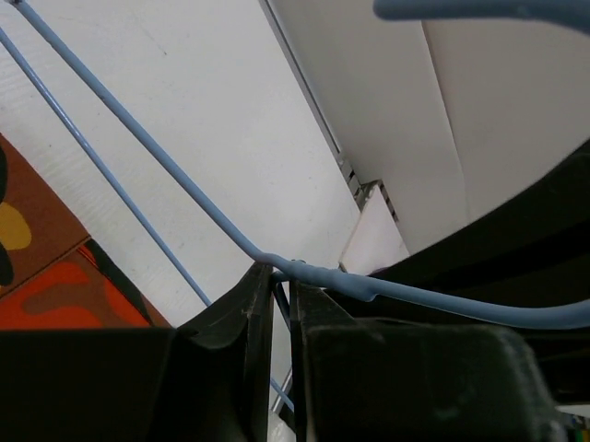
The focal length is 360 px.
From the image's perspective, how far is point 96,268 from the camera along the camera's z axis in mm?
197

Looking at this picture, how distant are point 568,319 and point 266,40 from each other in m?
0.425

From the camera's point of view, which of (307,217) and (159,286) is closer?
(159,286)

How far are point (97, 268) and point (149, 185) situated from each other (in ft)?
0.312

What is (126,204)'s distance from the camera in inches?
10.17

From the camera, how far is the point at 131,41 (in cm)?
27.9

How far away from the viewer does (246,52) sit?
391 millimetres

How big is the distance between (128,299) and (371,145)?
46.9cm

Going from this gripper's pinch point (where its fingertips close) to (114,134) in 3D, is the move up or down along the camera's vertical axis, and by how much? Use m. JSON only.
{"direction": "up", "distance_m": 0.082}

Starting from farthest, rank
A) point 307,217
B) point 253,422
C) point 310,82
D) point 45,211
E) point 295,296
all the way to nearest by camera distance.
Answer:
point 310,82 > point 307,217 > point 45,211 > point 295,296 > point 253,422

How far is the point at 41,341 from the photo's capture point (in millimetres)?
33

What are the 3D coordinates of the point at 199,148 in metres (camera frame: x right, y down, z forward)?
(-0.087, -0.069, 0.320)

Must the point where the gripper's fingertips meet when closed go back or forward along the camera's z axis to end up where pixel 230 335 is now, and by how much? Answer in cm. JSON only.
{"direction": "back", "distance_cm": 7.9}

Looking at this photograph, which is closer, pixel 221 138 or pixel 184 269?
pixel 184 269

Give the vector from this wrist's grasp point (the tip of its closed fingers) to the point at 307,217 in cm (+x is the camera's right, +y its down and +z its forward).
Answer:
(1.8, -2.6, 29.1)

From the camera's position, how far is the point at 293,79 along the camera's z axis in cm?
46.0

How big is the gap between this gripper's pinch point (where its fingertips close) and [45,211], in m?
0.132

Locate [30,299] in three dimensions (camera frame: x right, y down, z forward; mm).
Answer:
(-129, 36, 172)

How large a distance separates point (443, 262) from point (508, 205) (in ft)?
0.094

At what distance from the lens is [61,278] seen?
0.183 meters

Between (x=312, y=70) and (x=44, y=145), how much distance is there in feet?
1.312

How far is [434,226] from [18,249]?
61.4cm

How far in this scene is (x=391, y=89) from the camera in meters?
0.526

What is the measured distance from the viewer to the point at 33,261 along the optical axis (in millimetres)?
175

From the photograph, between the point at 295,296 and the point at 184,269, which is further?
the point at 184,269

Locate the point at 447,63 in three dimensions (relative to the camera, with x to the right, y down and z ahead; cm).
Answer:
(21.5, -23.4, 51.2)

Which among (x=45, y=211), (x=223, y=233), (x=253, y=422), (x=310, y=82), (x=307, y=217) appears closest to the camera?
(x=253, y=422)
